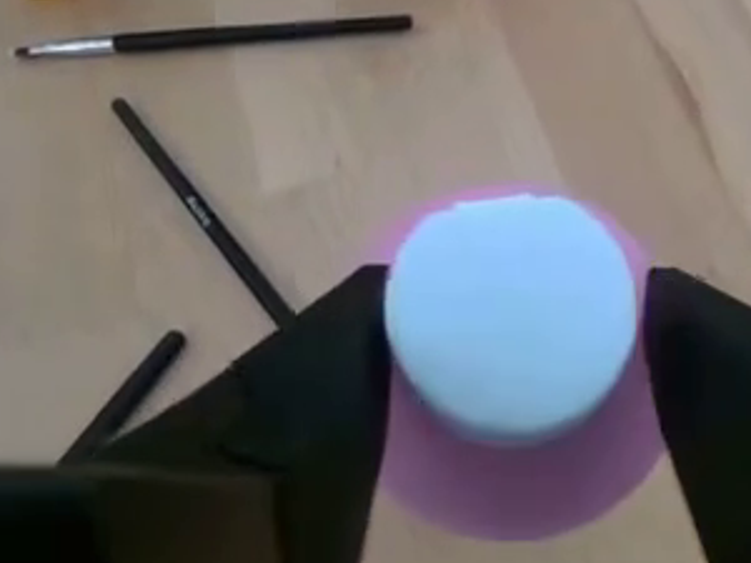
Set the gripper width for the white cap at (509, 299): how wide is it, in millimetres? around 29 mm
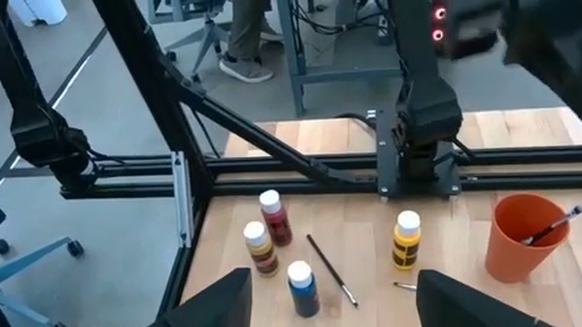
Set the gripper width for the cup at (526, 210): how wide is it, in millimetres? around 78 mm
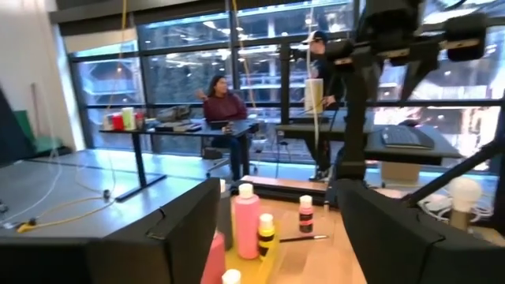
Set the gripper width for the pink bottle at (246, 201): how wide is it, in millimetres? around 48 mm
